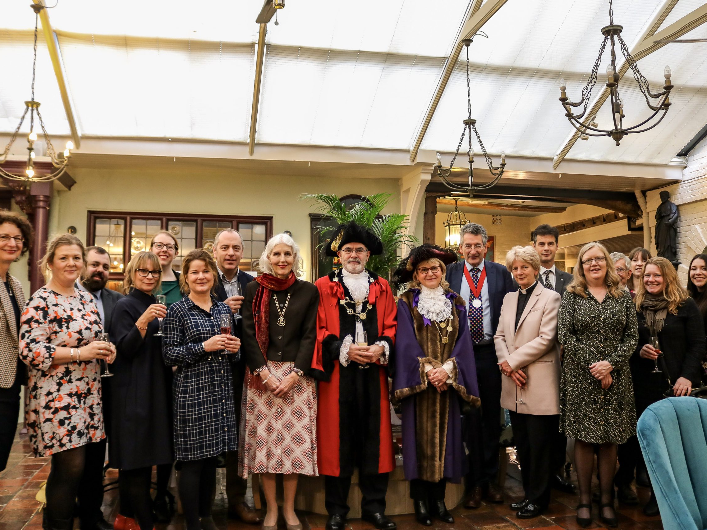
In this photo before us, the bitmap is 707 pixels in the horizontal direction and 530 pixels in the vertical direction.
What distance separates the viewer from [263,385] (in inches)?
120

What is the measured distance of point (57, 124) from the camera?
662cm

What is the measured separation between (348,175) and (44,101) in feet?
13.0

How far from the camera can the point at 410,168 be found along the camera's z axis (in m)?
7.64

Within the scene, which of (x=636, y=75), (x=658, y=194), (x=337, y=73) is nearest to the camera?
(x=636, y=75)

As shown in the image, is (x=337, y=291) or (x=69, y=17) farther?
(x=69, y=17)

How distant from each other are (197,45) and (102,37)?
1016mm

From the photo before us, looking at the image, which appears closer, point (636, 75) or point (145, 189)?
point (636, 75)

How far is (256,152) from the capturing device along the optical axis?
7.13 meters

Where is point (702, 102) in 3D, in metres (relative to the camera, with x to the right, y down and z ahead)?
(4.88, -2.27, 7.54)

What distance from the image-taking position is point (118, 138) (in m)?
6.83

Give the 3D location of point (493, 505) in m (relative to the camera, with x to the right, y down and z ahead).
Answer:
(0.92, 1.58, 3.54)

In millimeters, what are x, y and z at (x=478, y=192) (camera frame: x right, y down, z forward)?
(2053, -1195, 8845)

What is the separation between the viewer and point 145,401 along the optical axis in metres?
2.83

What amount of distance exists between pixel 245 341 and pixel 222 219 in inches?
201

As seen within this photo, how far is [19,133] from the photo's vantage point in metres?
6.53

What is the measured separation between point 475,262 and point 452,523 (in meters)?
1.70

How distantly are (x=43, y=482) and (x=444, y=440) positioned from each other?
303 cm

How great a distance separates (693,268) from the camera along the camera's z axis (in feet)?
12.9

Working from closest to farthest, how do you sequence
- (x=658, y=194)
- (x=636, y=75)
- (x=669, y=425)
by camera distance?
(x=669, y=425), (x=636, y=75), (x=658, y=194)

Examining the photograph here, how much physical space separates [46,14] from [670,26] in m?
6.74

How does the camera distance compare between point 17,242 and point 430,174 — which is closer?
point 17,242

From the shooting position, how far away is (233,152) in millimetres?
7087
